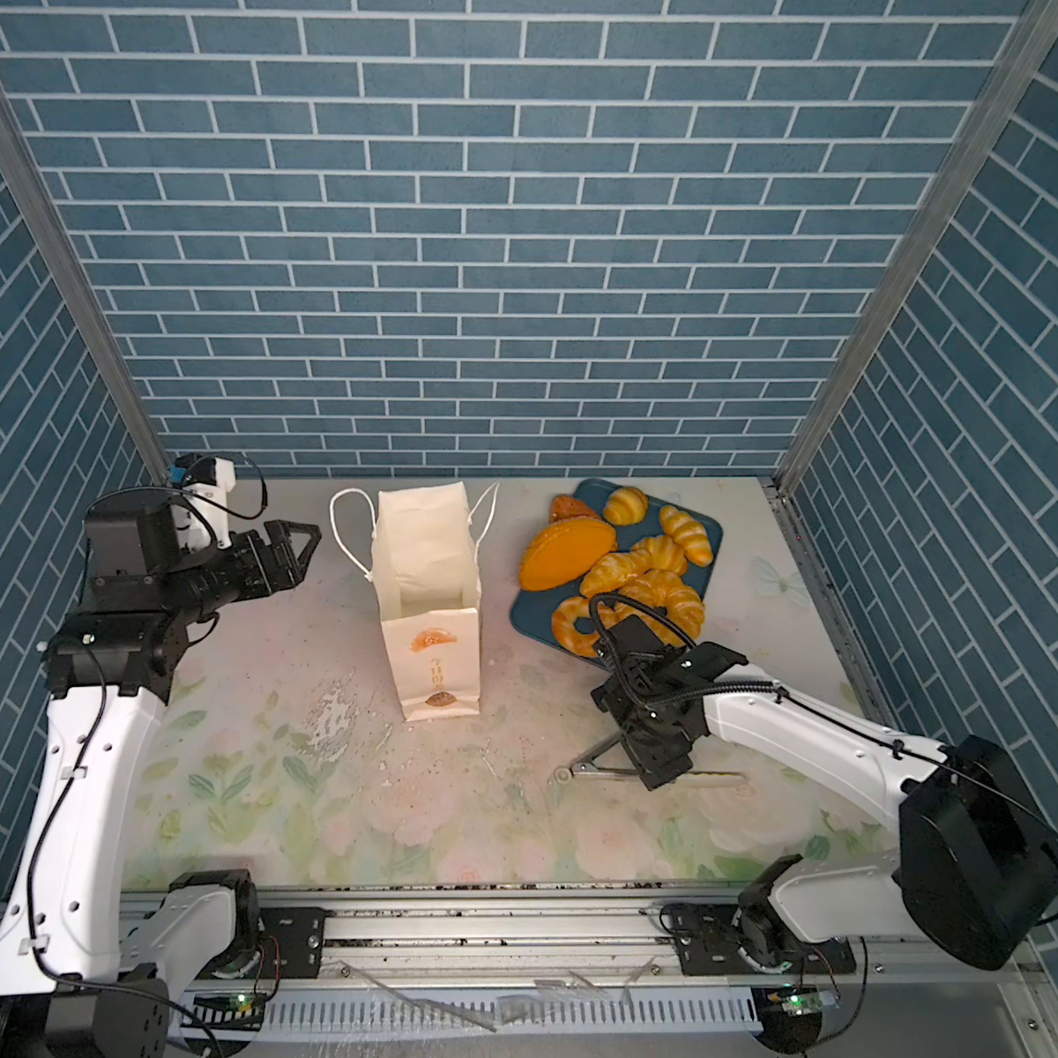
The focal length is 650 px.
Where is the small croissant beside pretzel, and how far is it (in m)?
(661, 551), 1.079 m
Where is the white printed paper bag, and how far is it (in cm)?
(427, 549), 96.1 cm
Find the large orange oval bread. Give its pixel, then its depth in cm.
(560, 552), 104.9 cm
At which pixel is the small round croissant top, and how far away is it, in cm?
(626, 505), 115.7 cm
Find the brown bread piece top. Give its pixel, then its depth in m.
(561, 506), 1.167 m
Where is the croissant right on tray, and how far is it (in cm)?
(692, 538), 111.7 cm
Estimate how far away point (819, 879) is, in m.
0.588
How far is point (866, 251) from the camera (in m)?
0.946
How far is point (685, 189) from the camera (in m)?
0.875
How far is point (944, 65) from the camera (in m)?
0.774
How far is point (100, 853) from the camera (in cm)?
40.9
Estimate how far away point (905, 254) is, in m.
0.927
